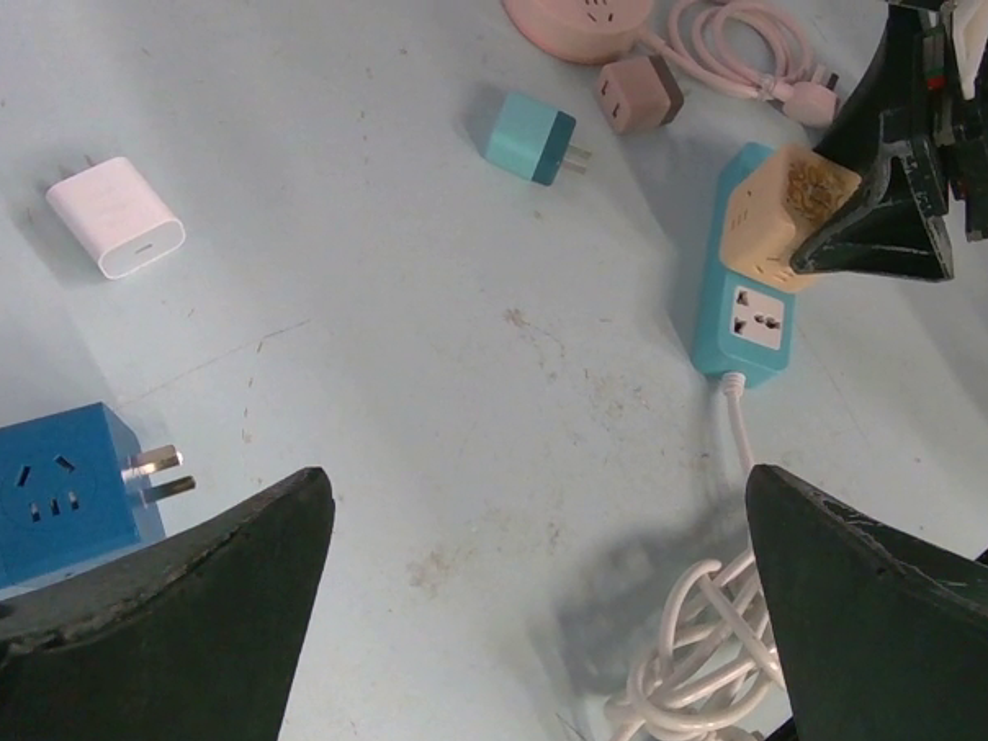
the way the white charger has to move sideways to be horizontally centred in the shot: right.
Left/right direction to push the small teal adapter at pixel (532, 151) to the white charger: left.
